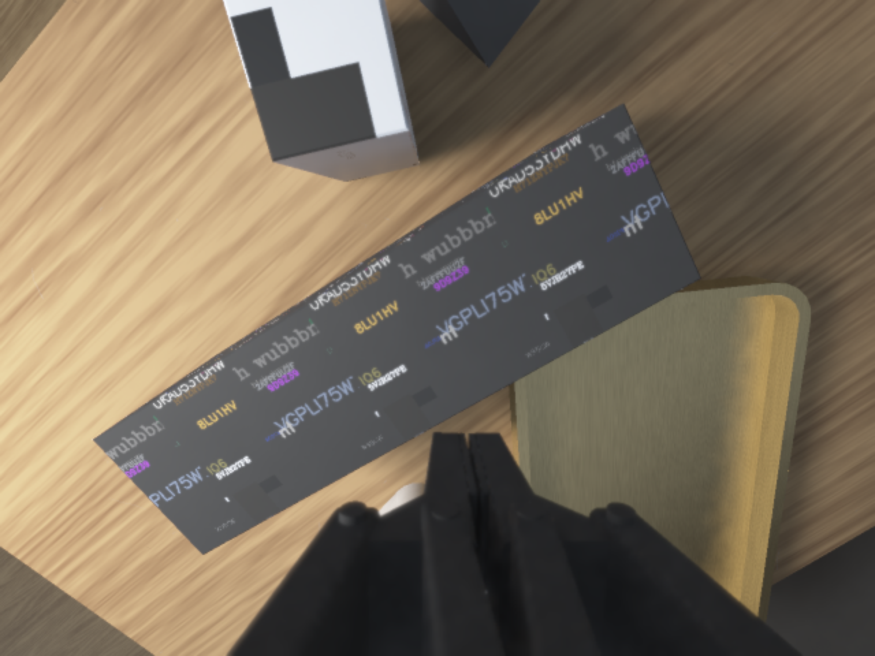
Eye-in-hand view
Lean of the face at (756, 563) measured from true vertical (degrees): 0
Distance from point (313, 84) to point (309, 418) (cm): 12.8
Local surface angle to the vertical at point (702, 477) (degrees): 90
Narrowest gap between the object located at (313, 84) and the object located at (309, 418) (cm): 3.0
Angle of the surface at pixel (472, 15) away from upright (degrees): 46
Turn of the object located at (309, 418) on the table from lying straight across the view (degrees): 32
